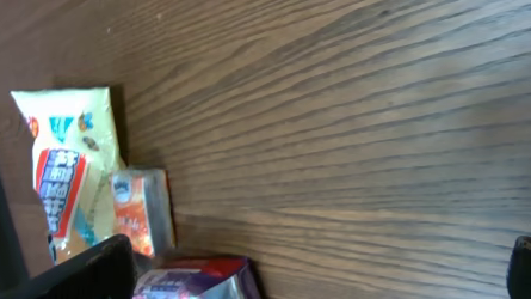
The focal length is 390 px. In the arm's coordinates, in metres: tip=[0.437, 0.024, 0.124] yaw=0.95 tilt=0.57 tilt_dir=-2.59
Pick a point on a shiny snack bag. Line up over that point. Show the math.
Shiny snack bag: at (67, 115)
Where the gripper would land: (445, 136)
Offset right in the image ≈ -0.329 m
Offset up in the image ≈ -0.024 m (measured in the arm's xy plane; from this camera angle, the point appears above the landing spot)
Image right, in the arm's axes = (cos(yaw), sin(yaw)) = (cos(0.95), sin(0.95)) = (0.582, 0.813)
Image up, in the arm's axes = (-sin(yaw), cos(yaw)) = (-0.813, 0.582)
Move = offset right × image right + offset up × image up = -0.329 × (0.582, 0.813) + (-0.024) × (-0.813, 0.582) = (-0.172, -0.281) m
New position = tip + move = (0.437, 0.024) + (-0.172, -0.281) = (0.265, -0.257) m
Length of the move = √((-0.172)² + (-0.281)²) = 0.329 m
Lined up to begin with (within 0.02 m)? 0.329 ≥ 0.02, so no
